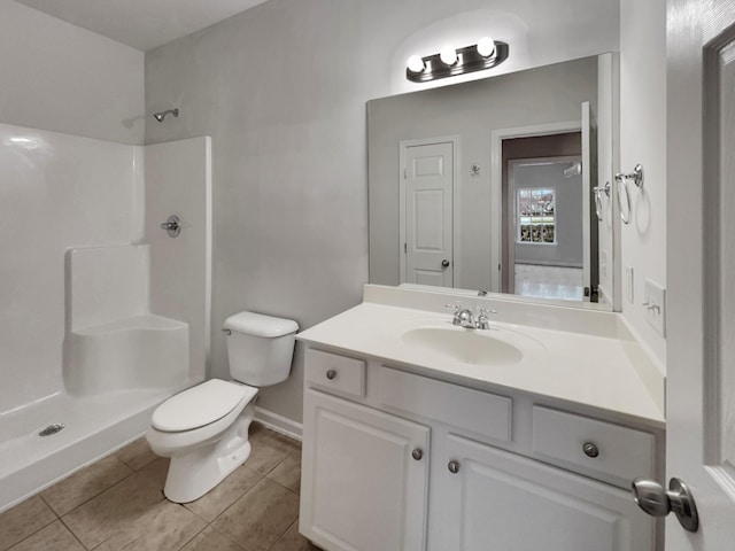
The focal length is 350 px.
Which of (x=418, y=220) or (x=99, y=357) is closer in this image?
(x=418, y=220)

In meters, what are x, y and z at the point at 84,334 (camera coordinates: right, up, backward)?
(-1.75, -0.36, -2.15)

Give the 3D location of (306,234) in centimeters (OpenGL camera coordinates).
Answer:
(-33, 22, -189)

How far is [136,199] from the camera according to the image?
2.51 metres

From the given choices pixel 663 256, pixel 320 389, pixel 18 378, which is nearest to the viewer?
pixel 663 256

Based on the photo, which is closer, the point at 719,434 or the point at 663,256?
the point at 719,434

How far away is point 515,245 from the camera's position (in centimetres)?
143

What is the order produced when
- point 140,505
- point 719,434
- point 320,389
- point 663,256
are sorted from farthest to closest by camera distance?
1. point 140,505
2. point 320,389
3. point 663,256
4. point 719,434

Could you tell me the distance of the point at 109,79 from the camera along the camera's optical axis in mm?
2342

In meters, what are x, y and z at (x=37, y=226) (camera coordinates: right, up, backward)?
(-1.93, 0.28, -2.03)

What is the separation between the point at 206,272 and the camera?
2.23 metres

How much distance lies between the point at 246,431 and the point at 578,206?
1.94 meters

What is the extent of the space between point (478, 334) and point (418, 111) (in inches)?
39.3

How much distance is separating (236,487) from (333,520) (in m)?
0.71

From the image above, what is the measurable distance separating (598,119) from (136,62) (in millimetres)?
2901

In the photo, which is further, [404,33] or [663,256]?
[404,33]

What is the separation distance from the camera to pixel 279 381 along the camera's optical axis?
192 cm

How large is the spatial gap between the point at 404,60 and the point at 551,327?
1.31m

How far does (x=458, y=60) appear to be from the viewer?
1.44 metres

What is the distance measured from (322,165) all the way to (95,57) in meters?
1.80

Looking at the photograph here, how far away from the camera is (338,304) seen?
183cm

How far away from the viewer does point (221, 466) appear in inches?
67.8

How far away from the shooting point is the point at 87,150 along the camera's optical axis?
223 centimetres
